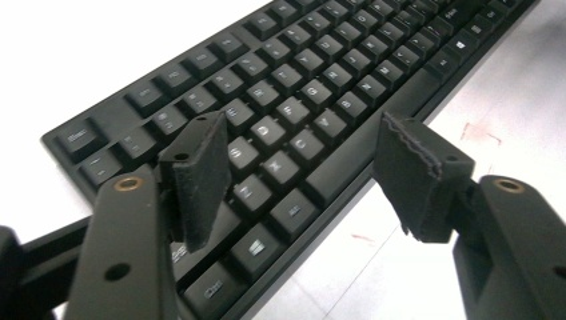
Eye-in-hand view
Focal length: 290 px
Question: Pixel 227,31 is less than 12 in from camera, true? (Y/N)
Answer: Y

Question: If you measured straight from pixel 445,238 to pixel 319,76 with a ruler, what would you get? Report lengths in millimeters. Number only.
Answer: 117

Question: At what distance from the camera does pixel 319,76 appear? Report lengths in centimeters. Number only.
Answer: 17.2

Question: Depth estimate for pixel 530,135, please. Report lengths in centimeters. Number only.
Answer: 19.0

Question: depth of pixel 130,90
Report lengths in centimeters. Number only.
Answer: 15.2

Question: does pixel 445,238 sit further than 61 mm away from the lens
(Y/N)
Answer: Y

